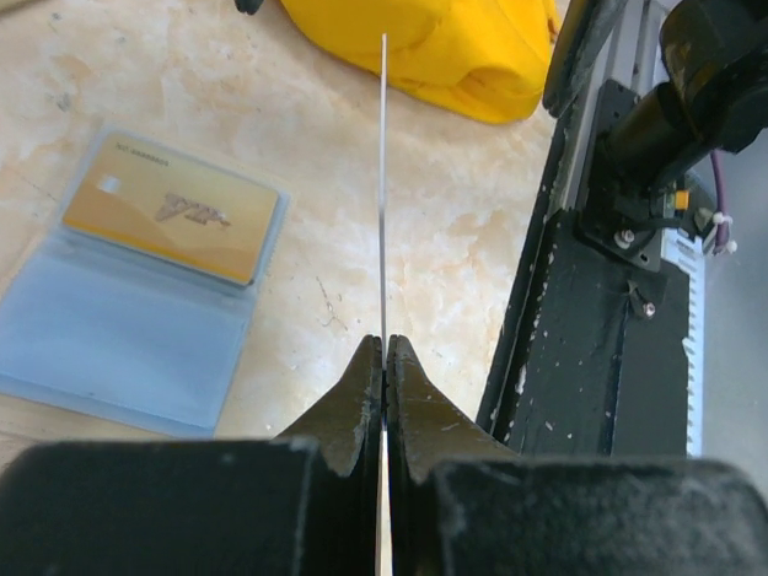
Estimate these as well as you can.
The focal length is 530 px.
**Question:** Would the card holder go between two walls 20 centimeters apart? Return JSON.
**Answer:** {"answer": true}

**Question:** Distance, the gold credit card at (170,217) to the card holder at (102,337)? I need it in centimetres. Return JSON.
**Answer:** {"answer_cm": 6.4}

